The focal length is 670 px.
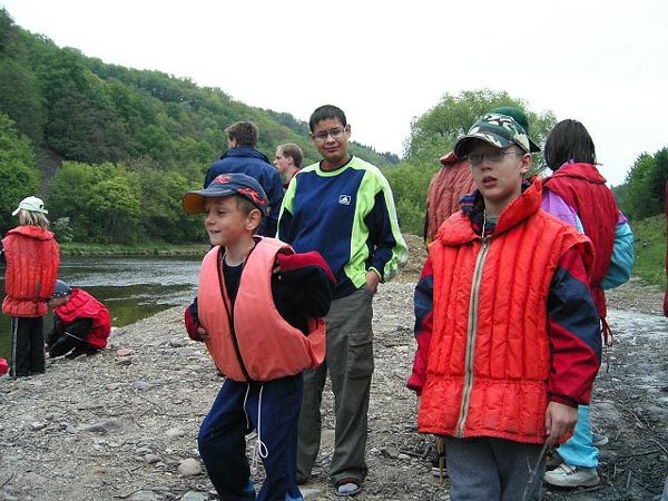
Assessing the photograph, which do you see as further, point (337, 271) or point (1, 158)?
point (1, 158)

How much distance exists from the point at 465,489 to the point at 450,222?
108cm

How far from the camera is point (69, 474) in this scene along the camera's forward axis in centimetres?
454

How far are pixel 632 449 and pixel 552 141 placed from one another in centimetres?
228

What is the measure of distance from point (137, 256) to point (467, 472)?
6473cm

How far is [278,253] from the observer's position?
3.42m

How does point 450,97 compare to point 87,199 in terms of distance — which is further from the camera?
point 87,199

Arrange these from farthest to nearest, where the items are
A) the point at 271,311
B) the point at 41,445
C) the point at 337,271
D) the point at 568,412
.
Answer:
the point at 41,445
the point at 337,271
the point at 271,311
the point at 568,412

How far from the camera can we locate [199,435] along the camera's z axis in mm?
3404

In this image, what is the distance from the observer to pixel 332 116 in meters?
4.39

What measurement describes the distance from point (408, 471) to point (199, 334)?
1.84 metres

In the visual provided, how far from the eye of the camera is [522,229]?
2.66 metres

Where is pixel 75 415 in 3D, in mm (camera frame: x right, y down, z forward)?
(-2353, 1503, 6098)

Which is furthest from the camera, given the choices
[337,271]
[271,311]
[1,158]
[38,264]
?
[1,158]

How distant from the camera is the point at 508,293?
2.58m

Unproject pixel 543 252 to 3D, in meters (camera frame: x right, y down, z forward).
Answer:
(0.80, 0.01, 2.56)

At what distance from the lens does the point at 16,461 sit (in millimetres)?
4777

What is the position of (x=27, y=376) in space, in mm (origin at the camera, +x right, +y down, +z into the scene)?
(-4054, 1670, 8867)

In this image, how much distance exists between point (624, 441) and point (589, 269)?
2818 millimetres

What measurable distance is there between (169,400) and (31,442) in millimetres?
1519

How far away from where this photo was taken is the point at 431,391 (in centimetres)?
268

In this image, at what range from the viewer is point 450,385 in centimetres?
263

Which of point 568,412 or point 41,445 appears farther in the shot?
point 41,445
